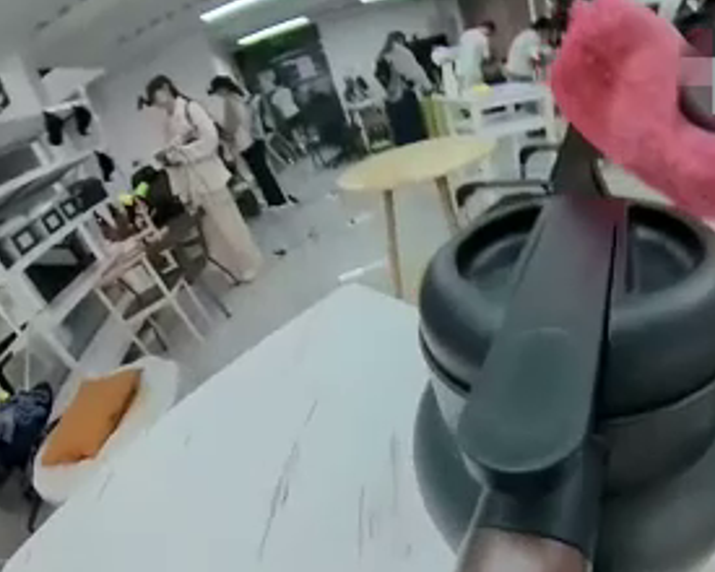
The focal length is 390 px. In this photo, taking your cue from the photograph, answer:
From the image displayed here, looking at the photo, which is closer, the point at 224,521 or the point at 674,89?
the point at 674,89

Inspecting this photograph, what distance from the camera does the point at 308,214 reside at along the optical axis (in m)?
4.33

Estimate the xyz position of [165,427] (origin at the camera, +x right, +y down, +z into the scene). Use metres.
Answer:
(-0.271, 0.174, 0.524)

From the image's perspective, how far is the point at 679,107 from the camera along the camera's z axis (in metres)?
0.13

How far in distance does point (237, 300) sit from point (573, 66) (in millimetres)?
3059

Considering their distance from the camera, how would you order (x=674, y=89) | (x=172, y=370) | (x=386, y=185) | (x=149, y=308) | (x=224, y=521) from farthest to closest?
(x=149, y=308), (x=172, y=370), (x=386, y=185), (x=224, y=521), (x=674, y=89)

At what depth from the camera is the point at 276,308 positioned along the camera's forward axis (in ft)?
8.75

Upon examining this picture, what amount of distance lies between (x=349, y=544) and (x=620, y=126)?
321 millimetres

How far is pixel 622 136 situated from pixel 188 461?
50.3cm

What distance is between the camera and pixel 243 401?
0.50 metres

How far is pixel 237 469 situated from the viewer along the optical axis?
0.40 metres

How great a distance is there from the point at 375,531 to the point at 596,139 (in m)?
0.30

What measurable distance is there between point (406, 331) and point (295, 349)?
0.530 feet

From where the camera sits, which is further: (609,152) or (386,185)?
(386,185)

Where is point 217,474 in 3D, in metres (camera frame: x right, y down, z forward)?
(-0.161, 0.189, 0.401)

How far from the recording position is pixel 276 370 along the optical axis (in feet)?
1.73

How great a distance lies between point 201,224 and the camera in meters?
3.20

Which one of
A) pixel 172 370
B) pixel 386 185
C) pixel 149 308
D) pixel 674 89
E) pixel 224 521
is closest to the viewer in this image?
pixel 674 89

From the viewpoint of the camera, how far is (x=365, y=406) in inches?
15.77

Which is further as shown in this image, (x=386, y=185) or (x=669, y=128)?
(x=386, y=185)

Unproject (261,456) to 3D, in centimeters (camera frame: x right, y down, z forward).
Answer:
(-10.8, 16.9, 39.8)

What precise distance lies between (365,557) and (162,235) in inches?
115.44

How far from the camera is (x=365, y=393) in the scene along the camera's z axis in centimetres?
41.8
